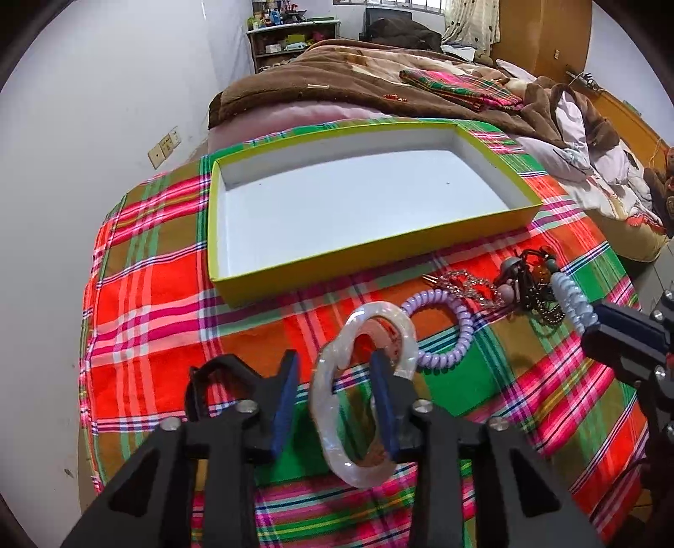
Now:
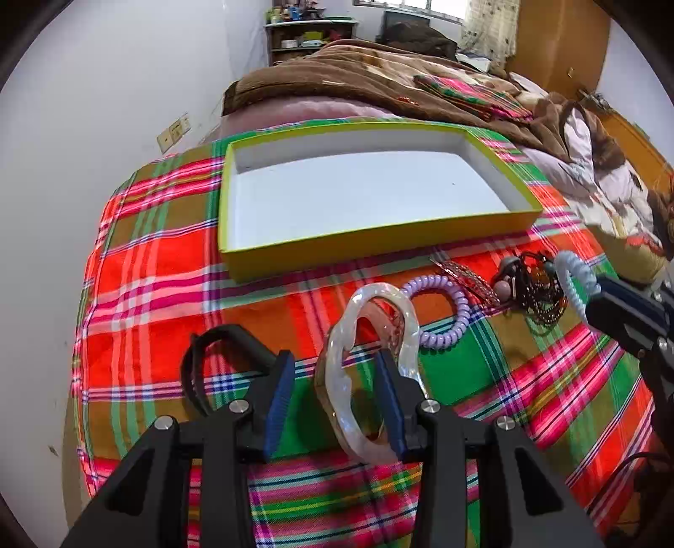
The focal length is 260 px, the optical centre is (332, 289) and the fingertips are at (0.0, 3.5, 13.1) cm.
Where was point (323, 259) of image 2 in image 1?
[318, 277]
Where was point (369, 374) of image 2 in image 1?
[370, 392]
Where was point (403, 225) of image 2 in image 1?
[399, 236]
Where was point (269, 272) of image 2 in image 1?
[264, 294]
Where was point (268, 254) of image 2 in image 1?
[261, 278]
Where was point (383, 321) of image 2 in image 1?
[384, 340]
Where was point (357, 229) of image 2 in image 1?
[351, 245]
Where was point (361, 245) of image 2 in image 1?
[357, 260]
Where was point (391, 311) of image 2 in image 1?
[391, 331]
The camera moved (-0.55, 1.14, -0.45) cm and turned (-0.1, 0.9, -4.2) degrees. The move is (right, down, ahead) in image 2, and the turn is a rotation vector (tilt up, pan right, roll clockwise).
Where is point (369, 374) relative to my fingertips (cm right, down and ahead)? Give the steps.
In image 1: (370, 392)
Lens distortion: too large to triangulate
Depth ≈ 14.0 cm
Right of the camera ≈ 2.1 cm
Down from the camera ≈ 4.8 cm
From the fingertips = (right, down, depth) - fingertips = (2.1, 4.8, 14.0) - (0.0, 3.5, 13.1) = (2.1, 1.3, 0.9) cm
Would the fingertips close on that exact spot? maybe
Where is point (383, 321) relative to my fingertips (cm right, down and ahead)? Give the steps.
In image 1: (384, 340)
Lens distortion: small
Corrected for the turn = (384, 340) rotated by (0.1, -0.9, 4.2) degrees = (376, 343)
Shift in y = 343 - 321 = 22 px
Pixels from centre = 343 - 289 = 54 px
Depth = (focal length * move down - pixels from centre * move ahead) / shift = (260 * 1.14 - 54 * (-0.45)) / 22 = (296.4 - (-24.3)) / 22 = 320.7 / 22 = 14.6 cm
Right of the camera = (x - centre x) * depth / focal length = (383 - 332) * 14.6 / 260 = 2.9 cm
Down from the camera = (y - centre y) * depth / focal length = (321 - 289) * 14.6 / 260 = 1.8 cm
From the fingertips = (right, down, depth) - fingertips = (2.9, 1.8, 14.6) - (0.0, 3.5, 13.1) = (2.9, -1.7, 1.5) cm
Would the fingertips close on that exact spot? no
